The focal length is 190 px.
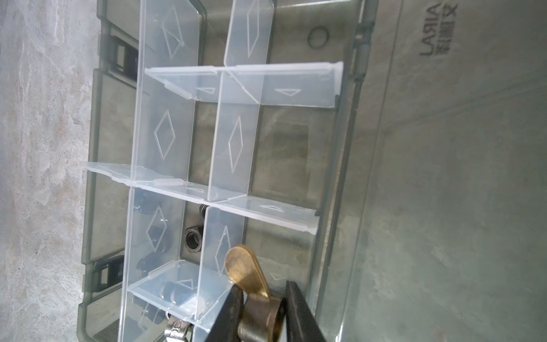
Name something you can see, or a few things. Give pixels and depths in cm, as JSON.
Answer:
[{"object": "brass wing nut", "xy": [246, 269], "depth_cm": 9.7}]

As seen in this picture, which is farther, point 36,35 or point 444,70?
point 36,35

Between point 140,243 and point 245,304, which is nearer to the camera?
point 245,304

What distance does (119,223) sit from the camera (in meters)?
0.192

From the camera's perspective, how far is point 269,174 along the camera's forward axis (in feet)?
0.522

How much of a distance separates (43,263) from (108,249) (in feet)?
0.701

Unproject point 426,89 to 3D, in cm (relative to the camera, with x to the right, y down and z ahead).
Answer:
(10.5, -5.7, 12.5)

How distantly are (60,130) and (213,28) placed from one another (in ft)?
0.835

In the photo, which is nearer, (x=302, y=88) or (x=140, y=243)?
(x=302, y=88)

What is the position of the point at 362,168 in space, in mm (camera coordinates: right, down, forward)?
(70, -9, 138)

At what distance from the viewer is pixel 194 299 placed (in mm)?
149

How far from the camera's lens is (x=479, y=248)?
0.392 ft

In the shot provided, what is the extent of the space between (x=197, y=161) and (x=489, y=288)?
22.9cm

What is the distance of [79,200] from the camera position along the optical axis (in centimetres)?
25.3

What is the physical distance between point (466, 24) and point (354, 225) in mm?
136

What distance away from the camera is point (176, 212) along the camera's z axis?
0.182m

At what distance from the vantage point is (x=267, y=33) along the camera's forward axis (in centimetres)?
15.1

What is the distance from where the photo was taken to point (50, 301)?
285mm
